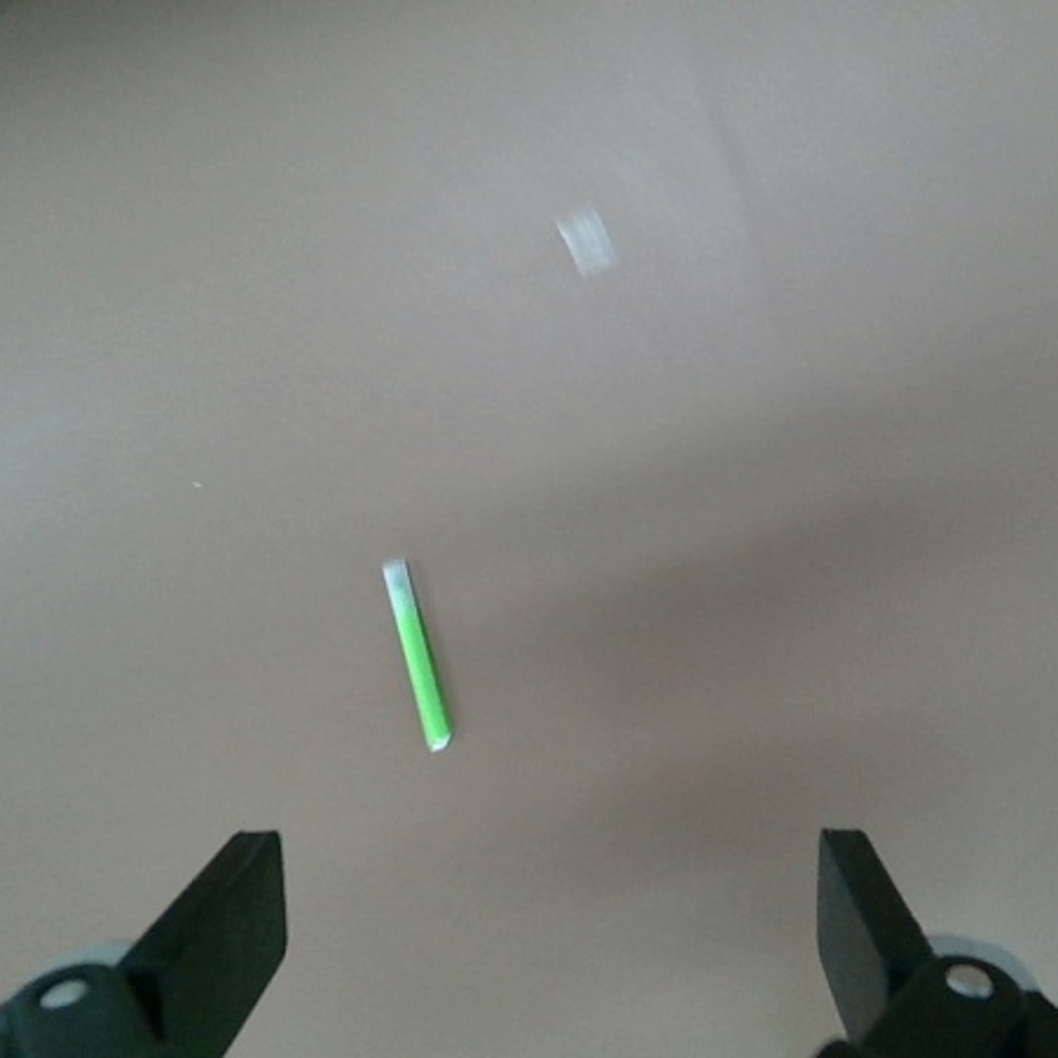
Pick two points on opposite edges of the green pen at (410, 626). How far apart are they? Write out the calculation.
Physical span ≈ 13.9 cm
Edge pixels: (393, 559), (443, 749)
Span in pixels = √((443 − 393)² + (749 − 559)²) = 196 px
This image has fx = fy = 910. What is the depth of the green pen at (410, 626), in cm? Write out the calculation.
Depth = focal length × physical span ÷ span in pixels = 910 × 13.9 ÷ 196 = 64.5 cm
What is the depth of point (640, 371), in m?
0.557
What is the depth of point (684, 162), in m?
0.524
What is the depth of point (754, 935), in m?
0.638
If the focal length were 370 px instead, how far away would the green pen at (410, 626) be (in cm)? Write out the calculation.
Depth = focal length × physical span ÷ span in pixels = 370 × 13.9 ÷ 196 = 26.2 cm
